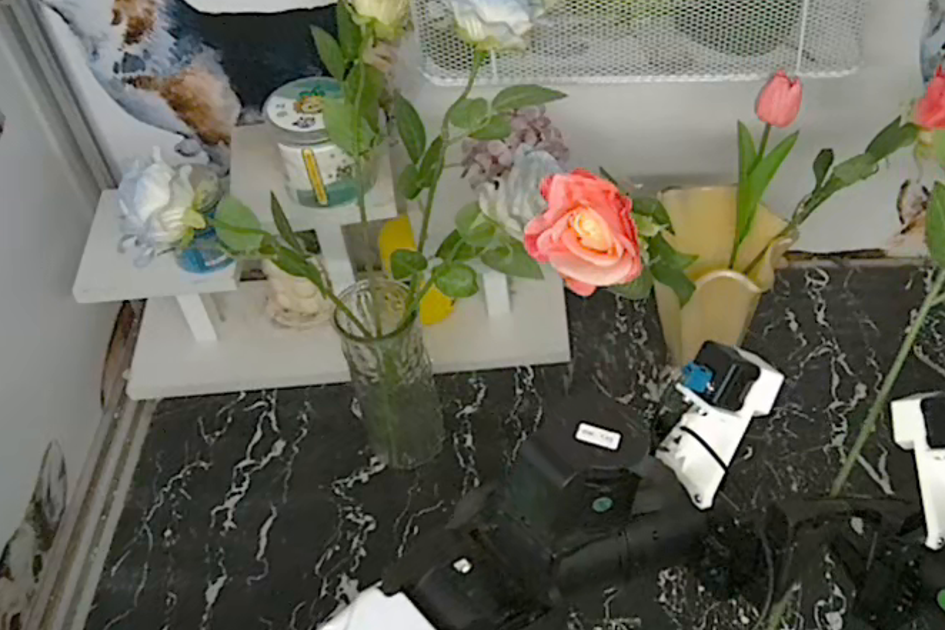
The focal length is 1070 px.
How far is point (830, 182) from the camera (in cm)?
91.7
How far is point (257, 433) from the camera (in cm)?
110.4
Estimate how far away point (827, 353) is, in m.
1.17
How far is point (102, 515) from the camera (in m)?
1.06
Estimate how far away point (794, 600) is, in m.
0.97
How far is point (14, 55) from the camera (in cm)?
100.0
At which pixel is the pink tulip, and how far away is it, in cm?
(777, 100), 90.5 cm
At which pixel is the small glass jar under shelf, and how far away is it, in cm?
(289, 303), 118.0 cm
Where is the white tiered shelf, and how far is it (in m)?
(313, 257), 1.097 m
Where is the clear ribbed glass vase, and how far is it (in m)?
(403, 416), 1.011 m
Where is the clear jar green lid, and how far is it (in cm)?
(311, 165), 93.4 cm
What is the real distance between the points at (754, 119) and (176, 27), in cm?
56.5
